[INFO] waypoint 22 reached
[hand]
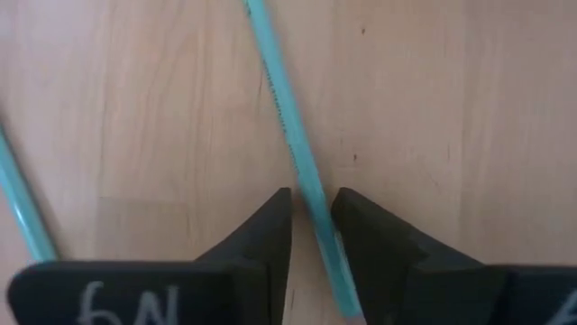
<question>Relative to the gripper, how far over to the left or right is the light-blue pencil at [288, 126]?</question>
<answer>left by 0.010 m</answer>
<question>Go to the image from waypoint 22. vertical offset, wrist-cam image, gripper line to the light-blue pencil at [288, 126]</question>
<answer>up by 0.030 m</answer>
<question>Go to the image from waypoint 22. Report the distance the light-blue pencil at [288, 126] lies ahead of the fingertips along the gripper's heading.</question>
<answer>roughly 0.007 m</answer>
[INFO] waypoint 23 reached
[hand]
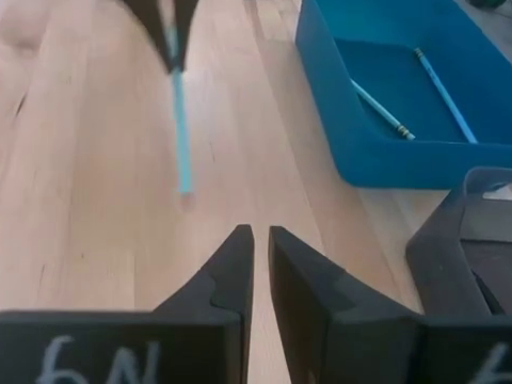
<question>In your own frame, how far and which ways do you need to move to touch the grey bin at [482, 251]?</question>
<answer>right by 0.197 m, down by 0.088 m, forward by 0.146 m</answer>
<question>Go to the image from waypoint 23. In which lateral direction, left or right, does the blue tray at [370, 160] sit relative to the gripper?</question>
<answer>right</answer>
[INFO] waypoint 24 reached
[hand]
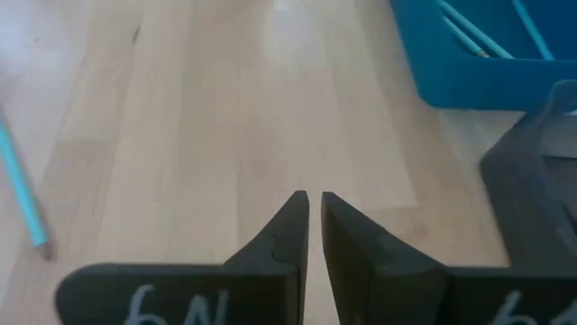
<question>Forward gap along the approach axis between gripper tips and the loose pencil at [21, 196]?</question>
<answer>roughly 0.080 m</answer>
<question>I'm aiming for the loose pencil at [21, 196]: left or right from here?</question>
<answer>left</answer>
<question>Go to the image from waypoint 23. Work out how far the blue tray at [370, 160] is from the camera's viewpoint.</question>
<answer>roughly 0.274 m</answer>
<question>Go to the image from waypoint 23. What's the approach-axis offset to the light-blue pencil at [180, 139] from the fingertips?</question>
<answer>roughly 0.203 m</answer>
